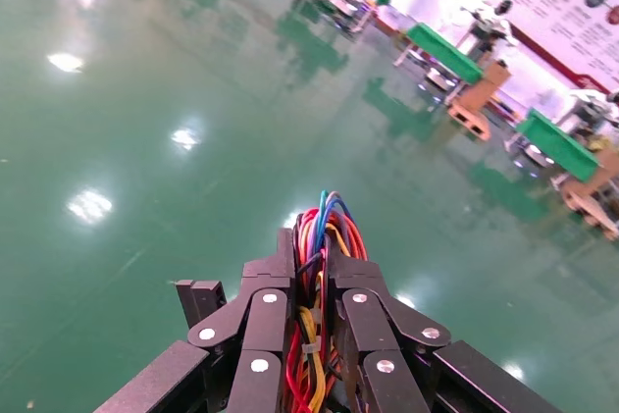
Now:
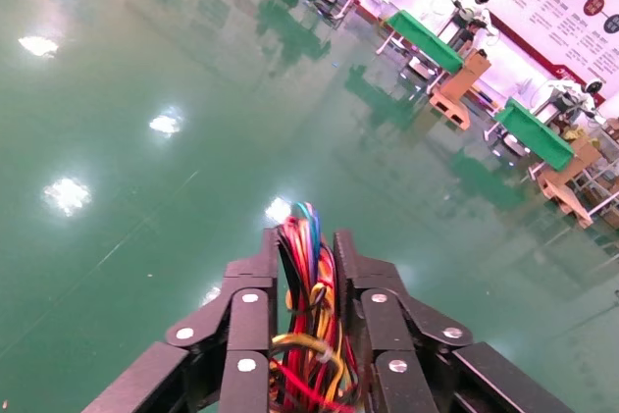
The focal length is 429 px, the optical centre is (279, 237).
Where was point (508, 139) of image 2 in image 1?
[530, 150]
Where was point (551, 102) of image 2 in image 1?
[575, 112]
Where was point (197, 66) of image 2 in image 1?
[218, 79]
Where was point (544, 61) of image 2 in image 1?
[567, 70]
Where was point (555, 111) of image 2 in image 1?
[579, 121]
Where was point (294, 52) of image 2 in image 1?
[313, 65]
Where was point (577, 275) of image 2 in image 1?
[604, 288]
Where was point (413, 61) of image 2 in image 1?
[432, 72]
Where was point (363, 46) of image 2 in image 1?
[381, 58]
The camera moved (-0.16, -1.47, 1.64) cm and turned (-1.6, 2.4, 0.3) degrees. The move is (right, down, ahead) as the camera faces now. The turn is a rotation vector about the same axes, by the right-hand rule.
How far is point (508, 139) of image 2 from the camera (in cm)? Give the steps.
Same point in image 1: (530, 150)
Lens distortion: small
With the camera's turn undone = (530, 150) rotated by (1.6, -2.4, -0.3) degrees = (507, 138)
Disparity in x = 507 - 508 = -1 px, too small to triangulate
Depth by eye ≈ 578.1 cm
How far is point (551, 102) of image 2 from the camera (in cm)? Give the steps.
Same point in image 1: (575, 112)
Lens distortion: small
With the camera's turn undone = (575, 112) rotated by (1.6, -2.4, -0.3) degrees = (551, 101)
Disparity in y = 101 - 102 = -1 px, too small to triangulate
Depth by eye ≈ 586.8 cm
